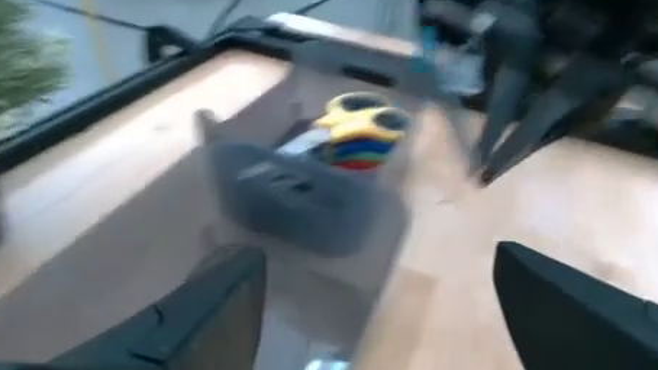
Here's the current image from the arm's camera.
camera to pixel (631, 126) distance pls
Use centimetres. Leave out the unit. 50
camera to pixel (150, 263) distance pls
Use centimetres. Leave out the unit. 31
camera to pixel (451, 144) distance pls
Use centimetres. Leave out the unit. 49
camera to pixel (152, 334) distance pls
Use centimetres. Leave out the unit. 7
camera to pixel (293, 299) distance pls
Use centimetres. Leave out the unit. 31
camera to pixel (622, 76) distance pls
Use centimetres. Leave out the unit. 23
